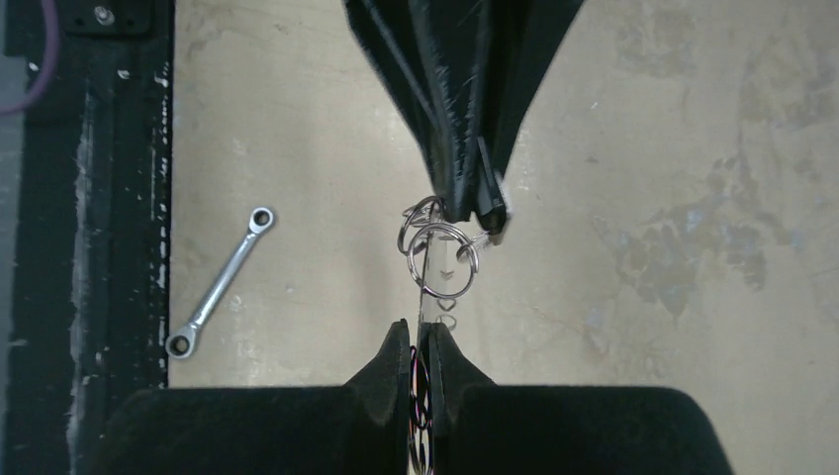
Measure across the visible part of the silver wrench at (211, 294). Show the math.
Real size ≈ 13.9 cm
Edge pixels: (173, 356), (266, 208)
Size in pixels = √((266 − 173)² + (356 − 208)²) = 175 px
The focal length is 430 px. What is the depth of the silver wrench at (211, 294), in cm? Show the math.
Depth = focal length × real size / size in pixels = 430 × 13.9 / 175 = 34.2 cm
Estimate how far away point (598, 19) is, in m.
0.41
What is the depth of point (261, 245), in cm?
36.0
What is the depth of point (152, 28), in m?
0.37
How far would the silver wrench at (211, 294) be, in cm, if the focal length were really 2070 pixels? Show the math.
Depth = focal length × real size / size in pixels = 2070 × 13.9 / 175 = 164.4 cm
